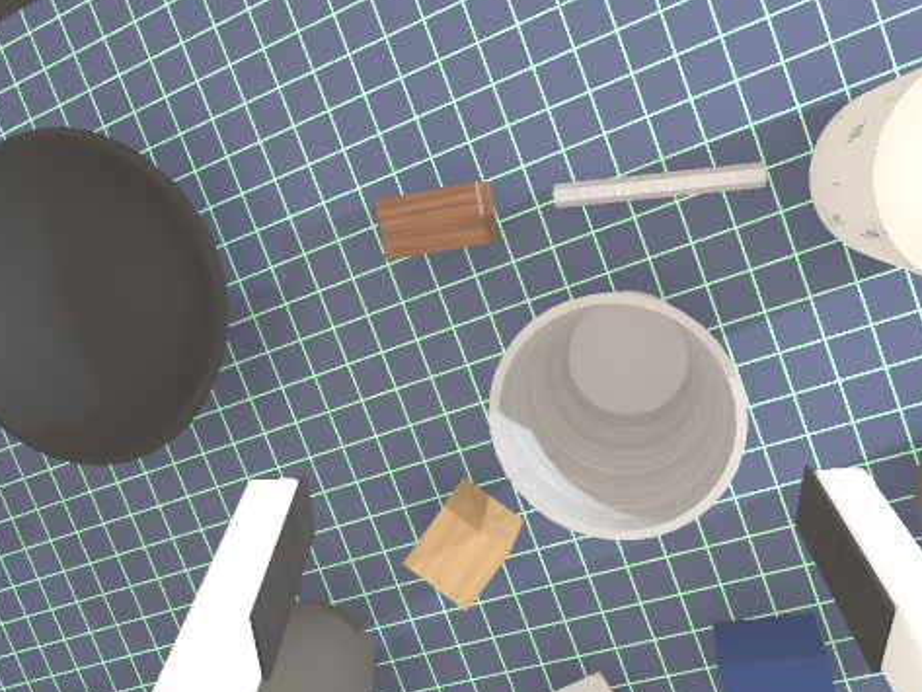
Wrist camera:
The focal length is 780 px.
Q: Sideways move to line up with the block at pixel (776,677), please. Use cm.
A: right by 9 centimetres
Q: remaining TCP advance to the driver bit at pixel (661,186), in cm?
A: 15 centimetres
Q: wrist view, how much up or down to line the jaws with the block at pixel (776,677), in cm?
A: down by 14 centimetres
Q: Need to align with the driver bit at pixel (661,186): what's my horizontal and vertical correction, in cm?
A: right by 5 centimetres / up by 2 centimetres
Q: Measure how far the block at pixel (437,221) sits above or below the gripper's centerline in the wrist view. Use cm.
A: up by 1 centimetre
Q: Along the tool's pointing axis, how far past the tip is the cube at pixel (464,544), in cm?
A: 11 centimetres
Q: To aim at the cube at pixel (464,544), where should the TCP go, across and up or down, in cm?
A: left by 2 centimetres / down by 11 centimetres
